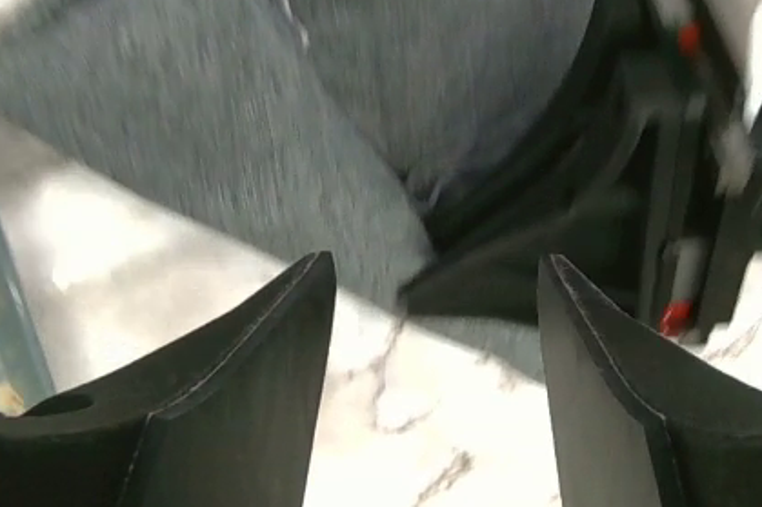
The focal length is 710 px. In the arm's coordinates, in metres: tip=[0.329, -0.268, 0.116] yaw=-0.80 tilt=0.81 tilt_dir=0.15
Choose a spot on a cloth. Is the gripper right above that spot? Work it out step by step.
Cloth: at (311, 13)
Spot straight below the gripper: (310, 191)
Gap right in the picture: about 0.011 m
Gap up in the picture: about 0.052 m
Picture right, in the arm's axes = (cos(yaw), sin(yaw)) = (cos(-0.80), sin(-0.80)) = (0.697, -0.717)
Picture up, in the arm's axes = (-sin(yaw), cos(yaw)) = (0.717, 0.697)
Move = gap right * picture right + gap up * picture up = 0.011 * (0.697, -0.717) + 0.052 * (0.717, 0.697) = (0.045, 0.028) m
New position = tip + move = (0.329, -0.268) + (0.045, 0.028) = (0.374, -0.240) m
Length of the move = sqrt(0.045^2 + 0.028^2) = 0.053 m
Lined up (within 0.02 m)? 0.053 >= 0.02, so no
